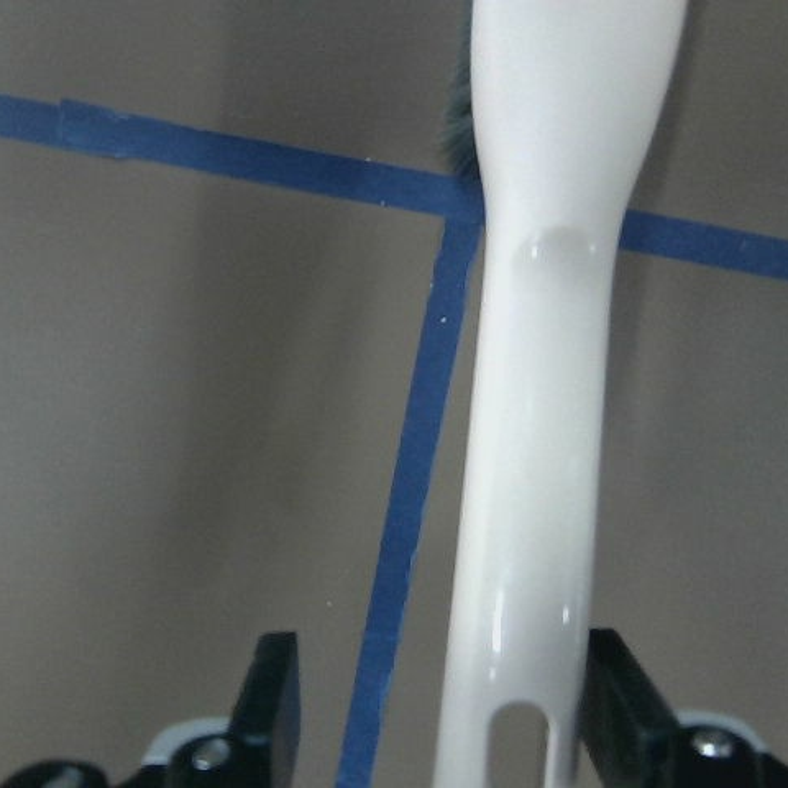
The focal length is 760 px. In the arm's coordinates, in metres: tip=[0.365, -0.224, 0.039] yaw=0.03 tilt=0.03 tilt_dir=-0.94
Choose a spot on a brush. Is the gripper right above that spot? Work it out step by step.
Brush: at (568, 74)
Where the gripper would land: (437, 670)
Offset right in the picture ≈ 0.023 m
Offset up in the picture ≈ 0.115 m
Picture right, in the arm's axes = (cos(yaw), sin(yaw)) = (cos(0.03), sin(0.03)) = (1.000, 0.030)
Picture up, in the arm's axes = (-sin(yaw), cos(yaw)) = (-0.030, 1.000)
Move = offset right × picture right + offset up × picture up = 0.023 × (1.000, 0.030) + 0.115 × (-0.030, 1.000) = (0.020, 0.116) m
Goal = tip + move = (0.365, -0.224) + (0.020, 0.116) = (0.385, -0.108) m
Distance to move = √(0.020² + 0.116²) = 0.118 m
Lined up (within 0.02 m)? 0.118 ≥ 0.02, so no
